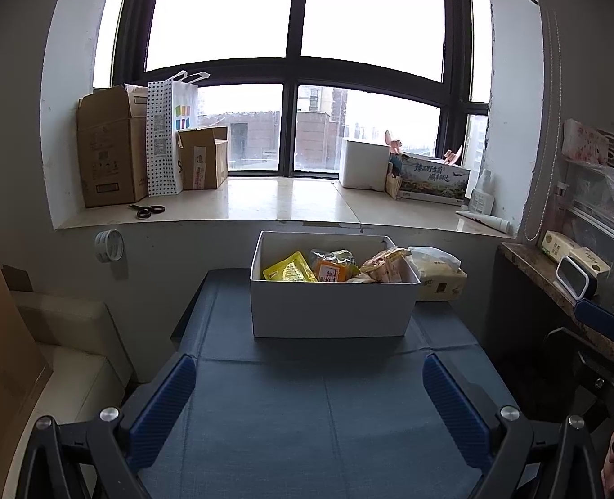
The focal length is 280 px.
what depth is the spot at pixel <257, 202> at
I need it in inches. 30.4
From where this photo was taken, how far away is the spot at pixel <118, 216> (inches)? 25.7
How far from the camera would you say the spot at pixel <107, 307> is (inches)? 27.6
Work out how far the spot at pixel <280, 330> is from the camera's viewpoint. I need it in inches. 18.3
